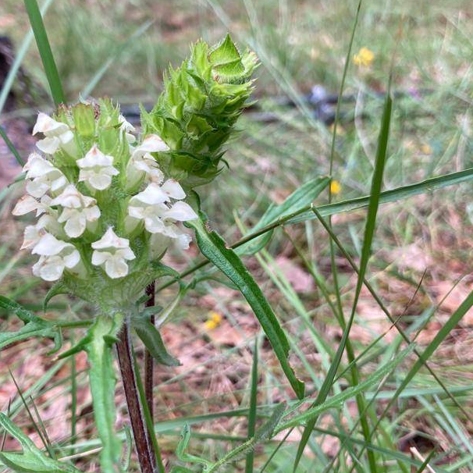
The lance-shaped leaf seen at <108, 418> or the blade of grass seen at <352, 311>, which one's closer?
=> It looks like the lance-shaped leaf is nearer.
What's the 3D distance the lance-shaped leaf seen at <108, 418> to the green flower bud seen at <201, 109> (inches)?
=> That's roughly 2.2 inches.
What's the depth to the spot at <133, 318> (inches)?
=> Roughly 6.6 inches from the viewpoint.
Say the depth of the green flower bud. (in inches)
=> Roughly 6.5 inches from the viewpoint.
